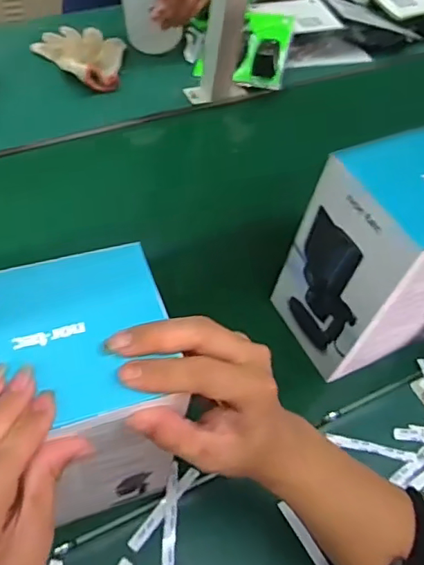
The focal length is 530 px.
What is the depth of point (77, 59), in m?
0.885
